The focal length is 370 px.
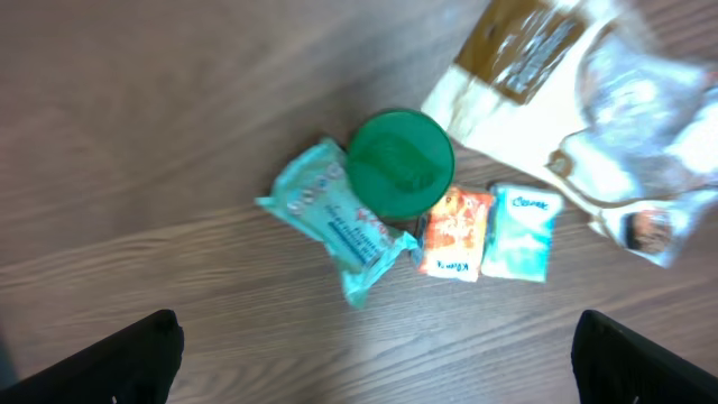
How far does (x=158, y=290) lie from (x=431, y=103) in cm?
30.8

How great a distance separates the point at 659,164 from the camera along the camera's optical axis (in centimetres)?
26.9

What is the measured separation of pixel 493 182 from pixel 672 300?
0.202 meters

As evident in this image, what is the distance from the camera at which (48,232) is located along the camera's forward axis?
1.123ft

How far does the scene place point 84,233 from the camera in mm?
341

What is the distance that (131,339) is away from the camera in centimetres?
7.4

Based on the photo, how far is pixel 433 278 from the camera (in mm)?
334

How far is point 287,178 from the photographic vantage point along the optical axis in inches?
11.73

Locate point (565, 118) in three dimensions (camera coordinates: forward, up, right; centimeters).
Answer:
(26.6, 6.2, 15.1)

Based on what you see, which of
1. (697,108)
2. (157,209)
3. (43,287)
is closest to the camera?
(697,108)

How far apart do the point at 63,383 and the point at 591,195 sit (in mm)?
329

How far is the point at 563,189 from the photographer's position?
287 millimetres

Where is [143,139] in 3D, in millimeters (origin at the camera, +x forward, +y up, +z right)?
(313, 55, -188)

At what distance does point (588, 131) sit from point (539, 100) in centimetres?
4.8

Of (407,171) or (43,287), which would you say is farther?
(43,287)

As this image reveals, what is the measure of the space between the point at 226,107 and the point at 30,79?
0.550 ft

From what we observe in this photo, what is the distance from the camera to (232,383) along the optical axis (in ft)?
1.241

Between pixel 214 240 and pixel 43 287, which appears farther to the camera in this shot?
pixel 43 287

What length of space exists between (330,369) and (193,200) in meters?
0.213

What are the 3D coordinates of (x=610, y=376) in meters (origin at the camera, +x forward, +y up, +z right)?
(0.079, -0.038, 0.055)

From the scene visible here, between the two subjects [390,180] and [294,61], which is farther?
[294,61]

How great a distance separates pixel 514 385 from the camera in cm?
36.1

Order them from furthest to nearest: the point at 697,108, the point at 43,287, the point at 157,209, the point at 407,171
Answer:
1. the point at 43,287
2. the point at 157,209
3. the point at 697,108
4. the point at 407,171
